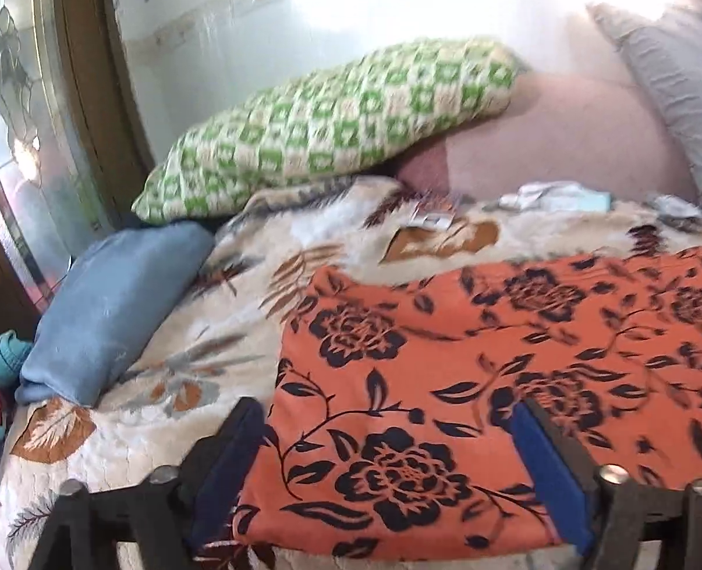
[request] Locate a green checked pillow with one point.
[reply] (329, 126)
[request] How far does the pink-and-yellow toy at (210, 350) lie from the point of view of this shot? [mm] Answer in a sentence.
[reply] This photo doesn't show any pink-and-yellow toy.
